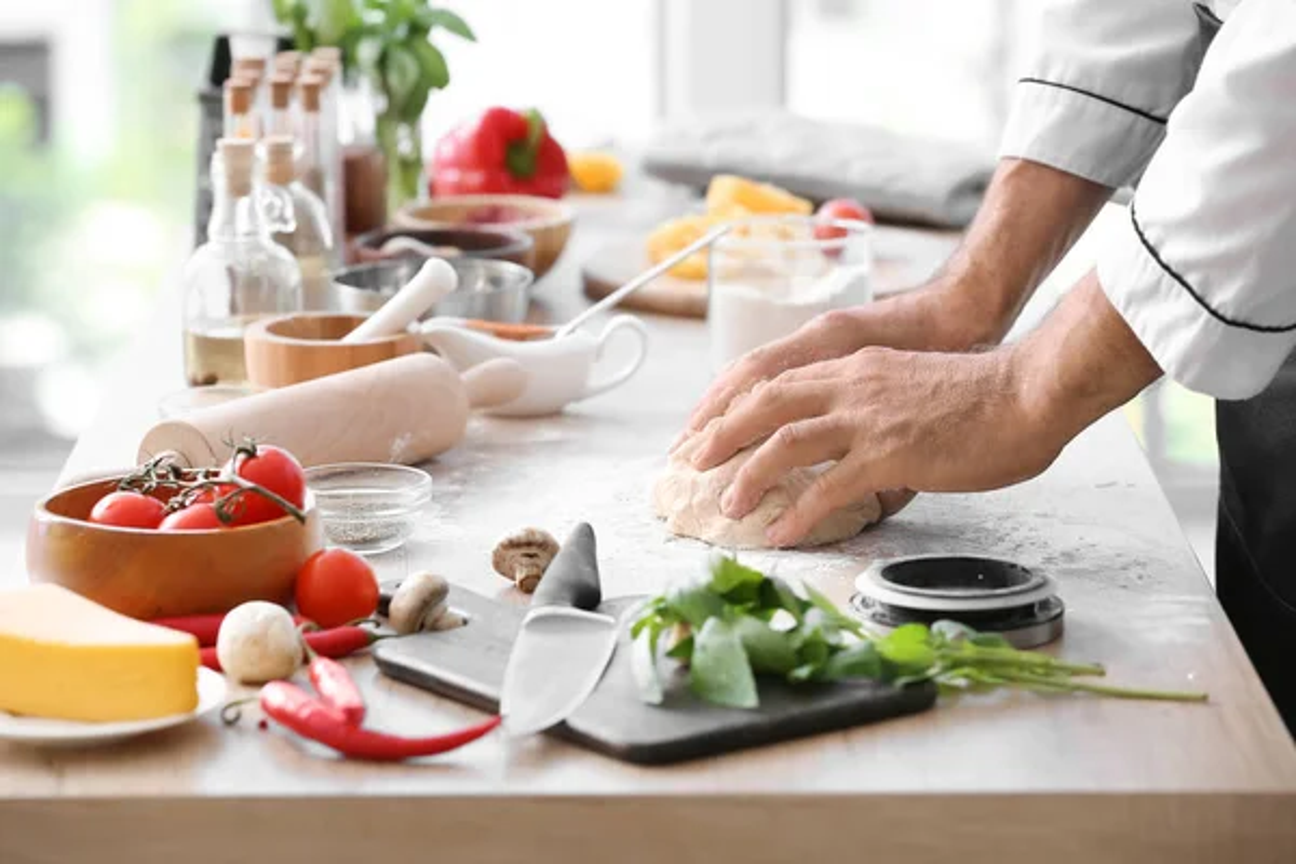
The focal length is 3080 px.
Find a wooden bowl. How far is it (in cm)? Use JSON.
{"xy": [165, 558], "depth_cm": 160.3}
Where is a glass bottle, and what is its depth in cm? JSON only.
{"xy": [234, 273], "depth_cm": 211.6}
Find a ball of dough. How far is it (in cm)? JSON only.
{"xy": [746, 532], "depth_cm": 178.2}
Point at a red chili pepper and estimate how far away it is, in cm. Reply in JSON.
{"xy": [355, 737], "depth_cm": 148.8}
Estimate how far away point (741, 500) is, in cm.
176.9
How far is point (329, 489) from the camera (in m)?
1.810
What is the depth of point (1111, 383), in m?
1.699
